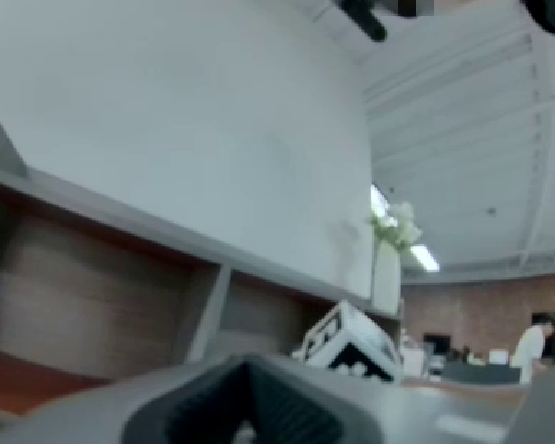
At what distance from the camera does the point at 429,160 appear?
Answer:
2068 mm from the camera.
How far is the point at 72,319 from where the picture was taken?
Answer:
193 mm.
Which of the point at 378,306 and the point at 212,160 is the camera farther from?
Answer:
The point at 378,306.
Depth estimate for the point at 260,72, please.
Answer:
The depth is 589 mm.
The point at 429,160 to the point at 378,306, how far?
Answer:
Best guess: 2187 mm.
